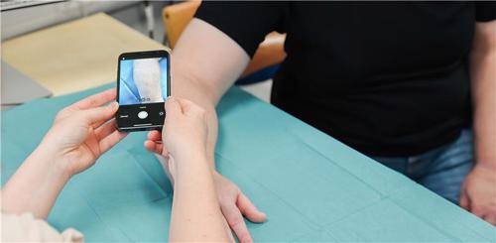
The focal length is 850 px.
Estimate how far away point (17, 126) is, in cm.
160.8
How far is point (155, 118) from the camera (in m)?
1.33
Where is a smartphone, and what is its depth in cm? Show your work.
Pixel: (142, 89)
Endpoints: (136, 130), (149, 51)
Span in the image = √((149 - 136)² + (130 - 51)²) = 80 px
Real span ≈ 13.0 cm
Depth = focal length · real span / span in the image = 850 · 13.0 / 80 = 138.1 cm
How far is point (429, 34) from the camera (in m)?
1.62
